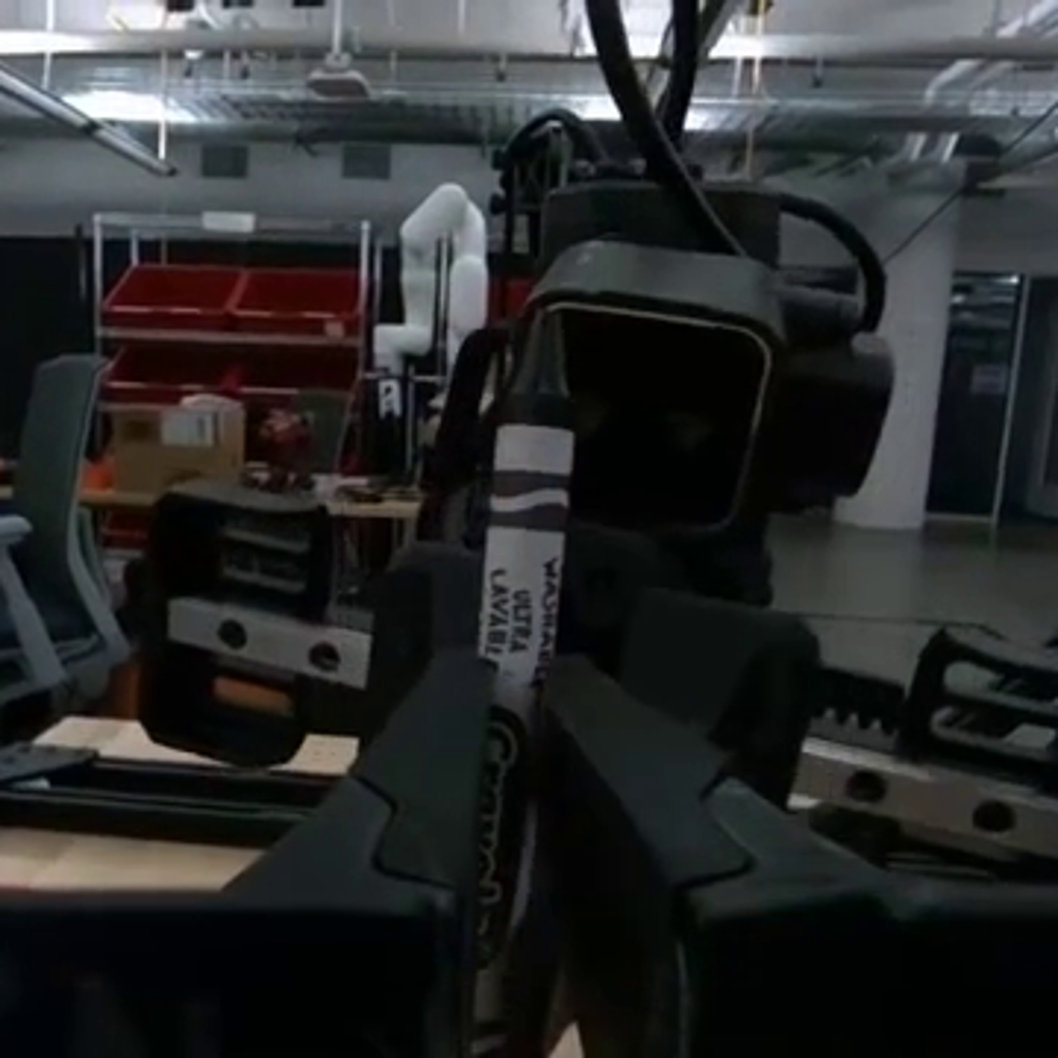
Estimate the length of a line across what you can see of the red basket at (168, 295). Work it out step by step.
Real size ≈ 50.5 cm
Opposite edges: (107, 298), (233, 298)
Apparent size = 233 - 107 = 126 px
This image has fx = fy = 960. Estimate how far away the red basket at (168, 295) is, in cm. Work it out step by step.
Distance from the camera = focal length · real size / apparent size = 960 · 50.5 / 126 = 384.8 cm
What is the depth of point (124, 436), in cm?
265.5
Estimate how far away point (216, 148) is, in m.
5.052
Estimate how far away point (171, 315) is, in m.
3.766
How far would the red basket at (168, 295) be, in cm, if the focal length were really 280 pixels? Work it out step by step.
Distance from the camera = focal length · real size / apparent size = 280 · 50.5 / 126 = 112.2 cm
